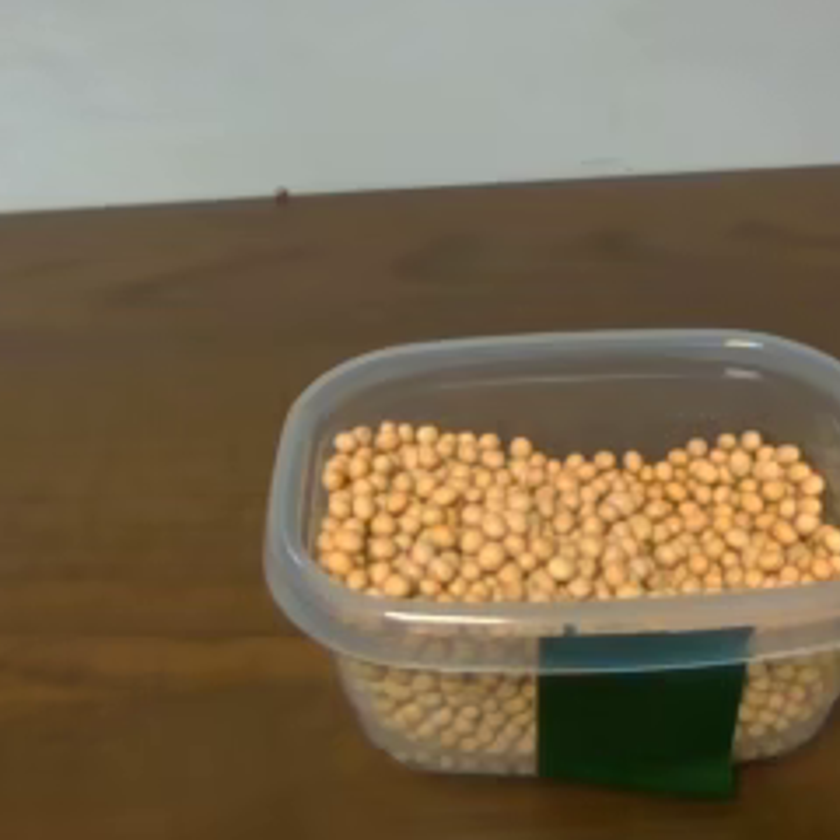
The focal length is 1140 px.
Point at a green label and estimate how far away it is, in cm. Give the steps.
Location: (631, 722)
Endpoints: (537, 714), (736, 714)
Size in pixels = 736 - 537 = 199 px
Physical size: about 4.7 cm
Distance from the camera = focal length * physical size / size in pixels = 1140 * 4.7 / 199 = 26.9 cm
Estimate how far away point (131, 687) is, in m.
0.325
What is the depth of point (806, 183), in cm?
60.2
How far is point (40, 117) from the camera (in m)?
0.591
